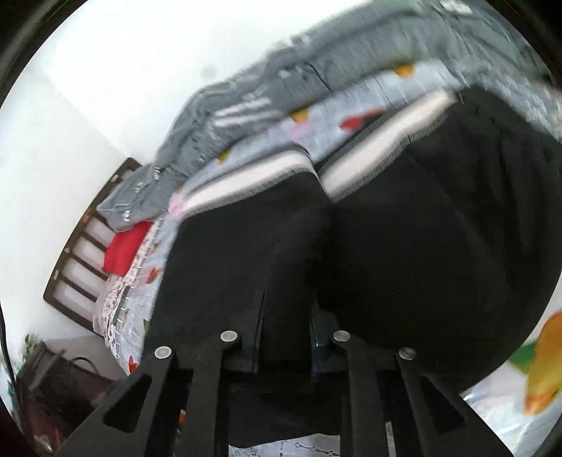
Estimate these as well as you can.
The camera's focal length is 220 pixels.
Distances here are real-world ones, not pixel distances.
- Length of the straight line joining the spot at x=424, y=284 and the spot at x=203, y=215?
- 22.2 cm.
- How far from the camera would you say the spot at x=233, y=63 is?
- 55.3 cm.
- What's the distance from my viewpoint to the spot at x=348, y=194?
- 17.6 cm.
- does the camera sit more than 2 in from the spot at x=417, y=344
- Yep.
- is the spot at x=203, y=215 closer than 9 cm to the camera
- Nope.
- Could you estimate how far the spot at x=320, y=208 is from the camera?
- 16.7 cm.
